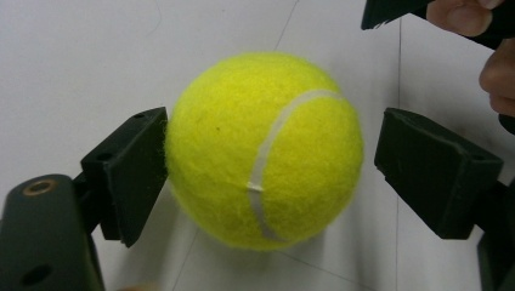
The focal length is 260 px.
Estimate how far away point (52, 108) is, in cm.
11.5
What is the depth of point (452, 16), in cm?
11.5
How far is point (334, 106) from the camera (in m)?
0.07
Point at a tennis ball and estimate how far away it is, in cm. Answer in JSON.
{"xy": [264, 143], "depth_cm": 6.2}
